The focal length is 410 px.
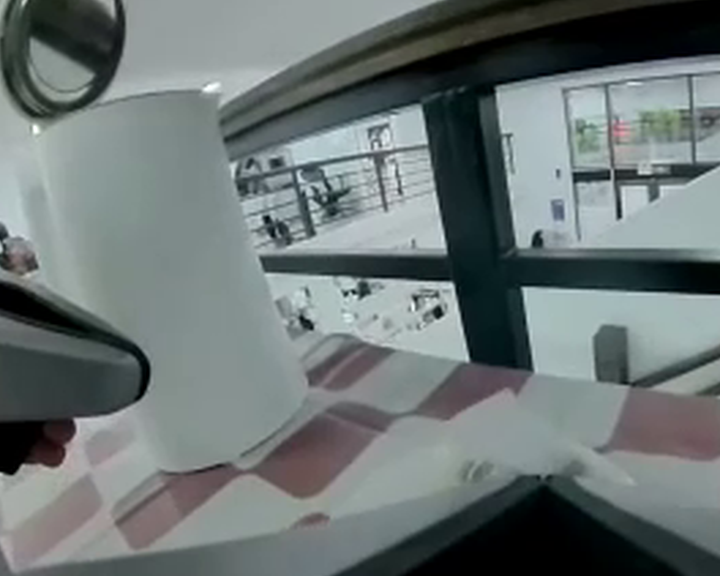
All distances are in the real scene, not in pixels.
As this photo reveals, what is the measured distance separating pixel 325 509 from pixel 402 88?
0.33 meters

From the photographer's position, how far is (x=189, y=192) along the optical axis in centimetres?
27.4

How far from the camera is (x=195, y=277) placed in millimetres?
280

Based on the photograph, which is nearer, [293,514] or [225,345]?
[293,514]

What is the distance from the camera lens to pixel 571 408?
228mm

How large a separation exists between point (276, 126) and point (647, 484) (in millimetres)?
525

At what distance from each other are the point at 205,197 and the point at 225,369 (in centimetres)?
11.0

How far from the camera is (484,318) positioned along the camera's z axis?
0.39m

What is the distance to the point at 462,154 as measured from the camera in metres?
0.34

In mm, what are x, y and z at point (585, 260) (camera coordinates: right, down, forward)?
(174, -22, 293)

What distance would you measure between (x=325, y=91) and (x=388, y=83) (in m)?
0.09

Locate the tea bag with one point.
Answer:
(514, 443)

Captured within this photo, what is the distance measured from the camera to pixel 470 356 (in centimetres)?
42.0

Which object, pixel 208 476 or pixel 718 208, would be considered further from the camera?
pixel 718 208

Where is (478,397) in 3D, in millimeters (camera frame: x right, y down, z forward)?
(77, 76, 273)

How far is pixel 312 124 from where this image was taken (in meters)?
0.47

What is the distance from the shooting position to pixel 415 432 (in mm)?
262

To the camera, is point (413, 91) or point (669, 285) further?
point (413, 91)
